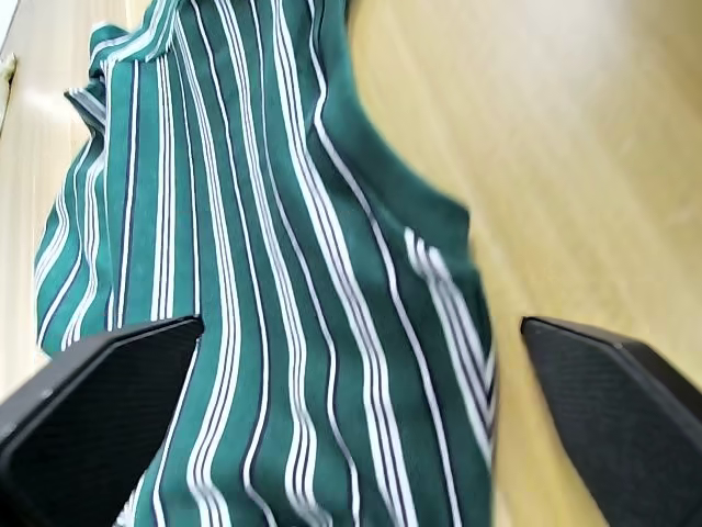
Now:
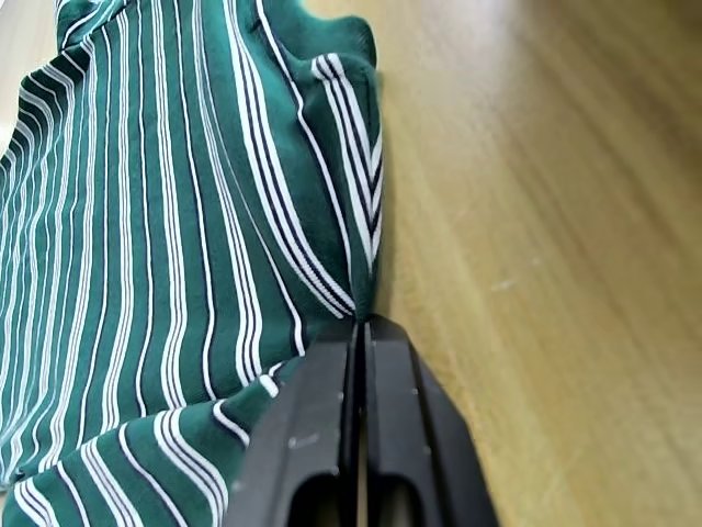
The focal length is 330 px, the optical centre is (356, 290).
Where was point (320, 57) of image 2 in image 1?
moved
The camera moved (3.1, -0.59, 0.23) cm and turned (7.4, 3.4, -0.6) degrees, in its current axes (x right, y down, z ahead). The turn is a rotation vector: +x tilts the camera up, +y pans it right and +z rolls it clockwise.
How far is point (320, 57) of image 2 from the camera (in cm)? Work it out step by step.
Match in image 1: it moved, so can't triangulate
Depth ≈ 10.8 cm
